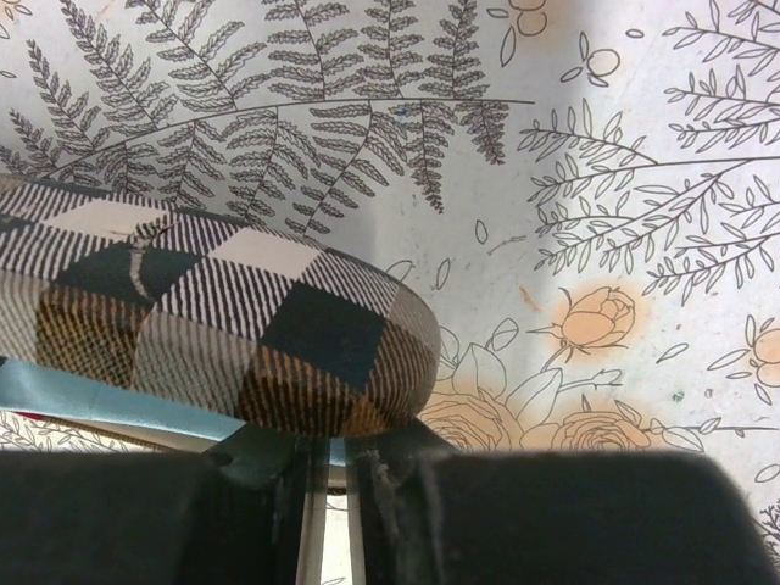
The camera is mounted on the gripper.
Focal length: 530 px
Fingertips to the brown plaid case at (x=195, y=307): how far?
roughly 7.0 cm
